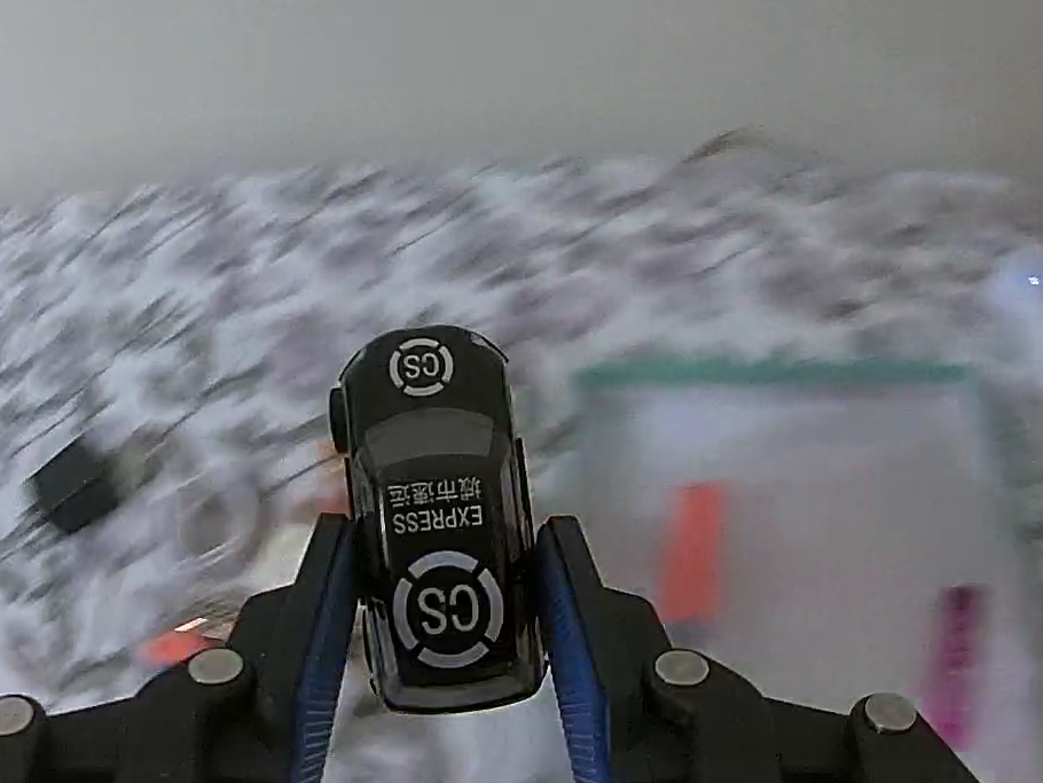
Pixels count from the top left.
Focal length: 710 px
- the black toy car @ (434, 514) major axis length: 6.8 centimetres
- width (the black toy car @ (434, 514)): 2.9 centimetres
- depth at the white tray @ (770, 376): 34.4 centimetres
